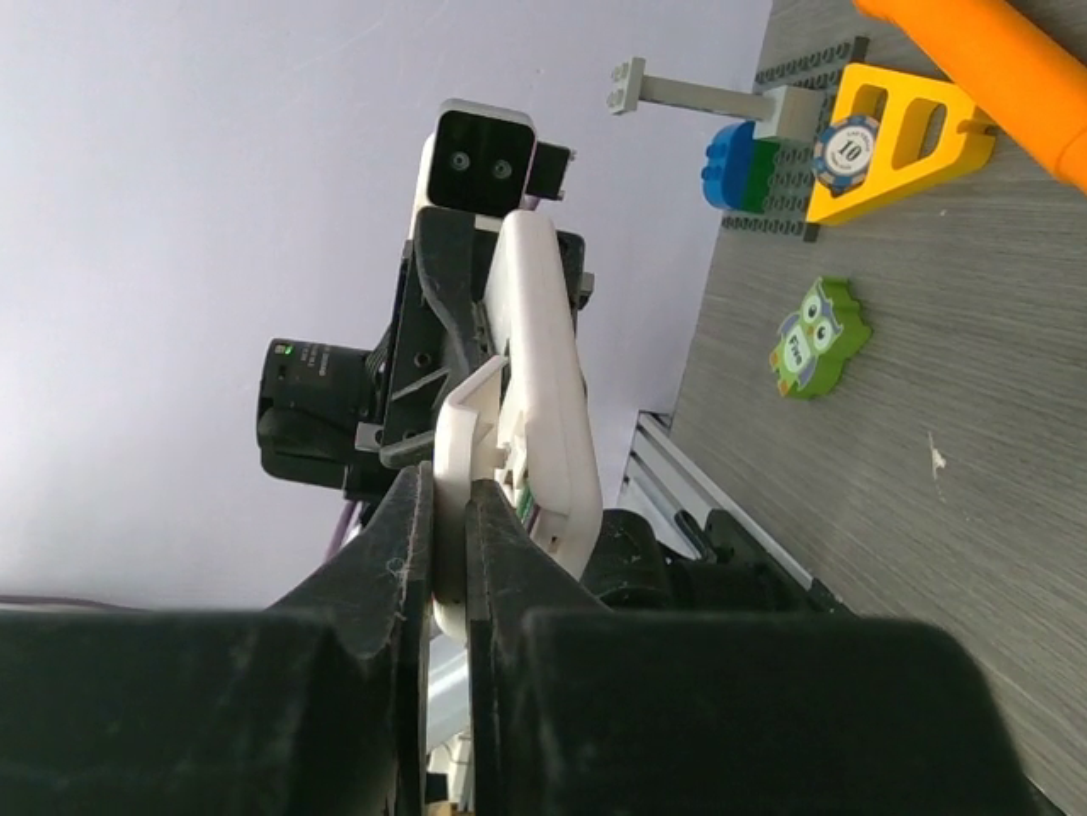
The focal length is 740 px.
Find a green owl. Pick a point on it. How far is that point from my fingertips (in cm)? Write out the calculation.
Where the fingertips would meet: pixel (450, 493), depth ≈ 14.9 cm
Green owl: pixel (824, 332), depth ≈ 43.2 cm
Forward = object depth − fingertip depth = 43.2 − 14.9 = 28.3 cm
Right of the fingertips ≈ 21.5 cm
Down from the fingertips ≈ -6.3 cm
Distance = √(forward² + right² + down²) = √(28.3² + 21.5² + (-6.3)²) = 36.1 cm
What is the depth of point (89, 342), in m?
0.700
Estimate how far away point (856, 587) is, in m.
0.405
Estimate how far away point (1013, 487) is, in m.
0.314
